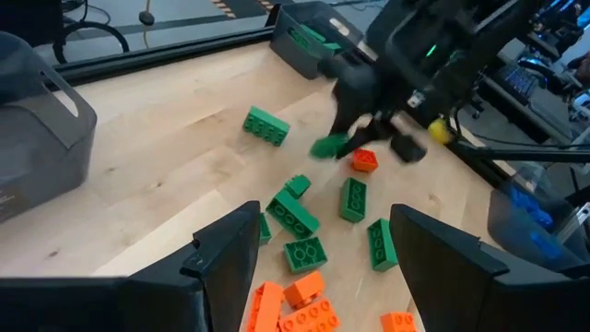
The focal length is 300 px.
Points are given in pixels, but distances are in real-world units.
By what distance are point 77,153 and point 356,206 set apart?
1.096 feet

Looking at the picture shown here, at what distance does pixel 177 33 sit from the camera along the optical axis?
1.95 m

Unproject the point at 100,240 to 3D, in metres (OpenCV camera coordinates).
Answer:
(-0.185, 0.067, 0.278)

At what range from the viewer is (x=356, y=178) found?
1.640ft

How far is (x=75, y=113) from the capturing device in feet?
0.93

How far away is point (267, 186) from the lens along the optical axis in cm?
40.5

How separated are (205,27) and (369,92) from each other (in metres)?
2.19

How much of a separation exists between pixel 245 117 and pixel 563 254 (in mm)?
591

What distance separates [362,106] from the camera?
1.099 ft

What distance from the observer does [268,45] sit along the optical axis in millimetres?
632

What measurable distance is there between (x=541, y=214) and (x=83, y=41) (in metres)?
1.94

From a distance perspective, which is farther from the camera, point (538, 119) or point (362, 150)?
point (538, 119)

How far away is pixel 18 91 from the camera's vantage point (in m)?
0.30

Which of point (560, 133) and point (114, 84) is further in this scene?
point (560, 133)

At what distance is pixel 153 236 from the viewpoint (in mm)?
301

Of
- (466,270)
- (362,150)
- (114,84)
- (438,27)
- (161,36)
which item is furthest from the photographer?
(161,36)

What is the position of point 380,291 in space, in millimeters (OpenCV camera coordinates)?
(107, 159, 384)

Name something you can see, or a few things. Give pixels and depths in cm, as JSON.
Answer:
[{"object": "green brick", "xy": [328, 146], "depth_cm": 42.0}, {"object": "orange brick", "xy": [365, 160], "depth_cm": 50.2}]
